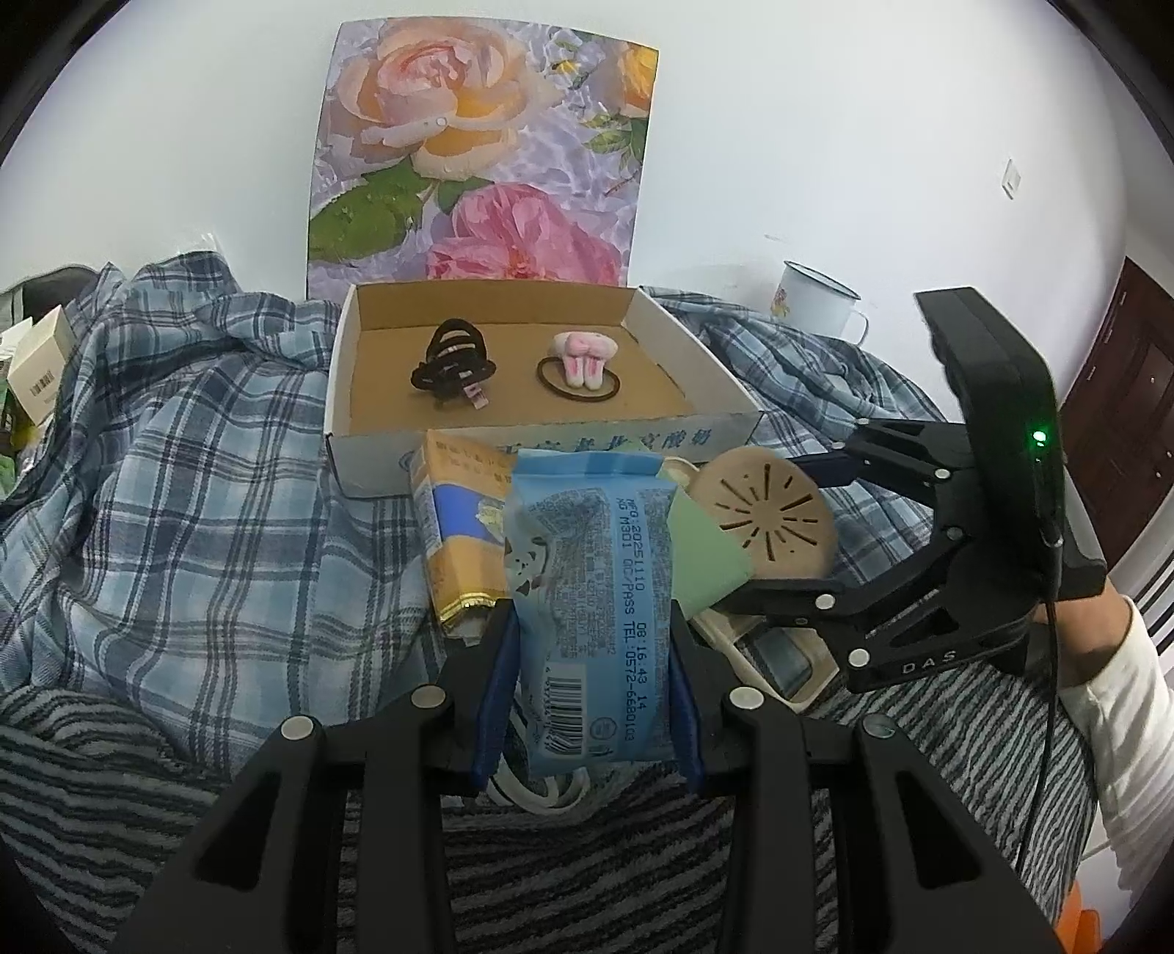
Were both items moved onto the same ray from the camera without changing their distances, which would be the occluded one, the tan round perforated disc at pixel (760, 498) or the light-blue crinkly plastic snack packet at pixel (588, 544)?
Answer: the tan round perforated disc
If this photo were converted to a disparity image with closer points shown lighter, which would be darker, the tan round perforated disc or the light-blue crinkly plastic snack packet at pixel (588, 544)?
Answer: the tan round perforated disc
